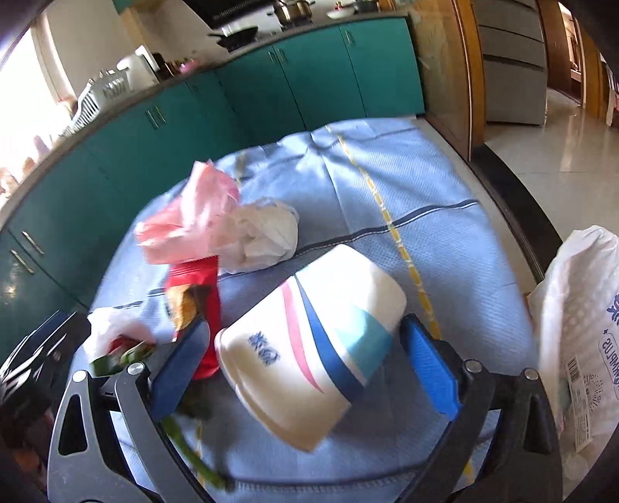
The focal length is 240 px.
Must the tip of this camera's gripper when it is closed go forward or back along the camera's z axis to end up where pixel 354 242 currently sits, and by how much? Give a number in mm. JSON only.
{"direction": "forward", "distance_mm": 51}

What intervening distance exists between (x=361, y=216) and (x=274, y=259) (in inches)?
3.14

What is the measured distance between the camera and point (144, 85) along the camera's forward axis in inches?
28.02

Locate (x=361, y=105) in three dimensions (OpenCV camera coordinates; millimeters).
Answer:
(359, -954, 1317)

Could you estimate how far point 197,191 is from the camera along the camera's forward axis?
0.138 meters

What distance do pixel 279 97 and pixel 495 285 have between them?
1.606 metres

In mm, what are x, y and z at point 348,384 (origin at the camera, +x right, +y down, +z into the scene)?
(17, 55, 86)

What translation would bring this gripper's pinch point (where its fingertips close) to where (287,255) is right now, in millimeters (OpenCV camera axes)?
(-16, -33, 50)

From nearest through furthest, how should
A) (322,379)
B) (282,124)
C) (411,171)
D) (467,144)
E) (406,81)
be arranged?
(322,379)
(411,171)
(467,144)
(406,81)
(282,124)

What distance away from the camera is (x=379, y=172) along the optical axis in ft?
0.732

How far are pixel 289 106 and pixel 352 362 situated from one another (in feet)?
5.344

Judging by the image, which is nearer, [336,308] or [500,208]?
[336,308]

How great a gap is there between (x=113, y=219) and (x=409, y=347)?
83.2 cm

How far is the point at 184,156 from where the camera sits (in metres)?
0.932

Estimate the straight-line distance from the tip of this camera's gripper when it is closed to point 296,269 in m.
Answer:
0.056

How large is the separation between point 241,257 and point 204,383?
0.097 meters

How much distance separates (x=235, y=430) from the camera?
0.111m

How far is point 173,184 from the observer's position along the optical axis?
864 millimetres

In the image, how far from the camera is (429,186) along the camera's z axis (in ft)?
0.627

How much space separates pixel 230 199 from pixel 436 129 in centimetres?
151.3

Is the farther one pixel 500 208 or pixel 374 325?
pixel 500 208

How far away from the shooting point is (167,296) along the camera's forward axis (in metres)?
0.148

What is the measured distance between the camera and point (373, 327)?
9.3 cm

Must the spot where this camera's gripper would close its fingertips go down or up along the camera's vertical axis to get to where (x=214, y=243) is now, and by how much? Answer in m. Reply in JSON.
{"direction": "up", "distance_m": 0.042}

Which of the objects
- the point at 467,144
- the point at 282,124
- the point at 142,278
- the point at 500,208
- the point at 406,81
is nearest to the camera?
the point at 142,278

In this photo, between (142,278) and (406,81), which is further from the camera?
(406,81)

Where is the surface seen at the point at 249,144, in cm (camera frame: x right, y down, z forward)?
(-41.8, -77.7, 157.4)
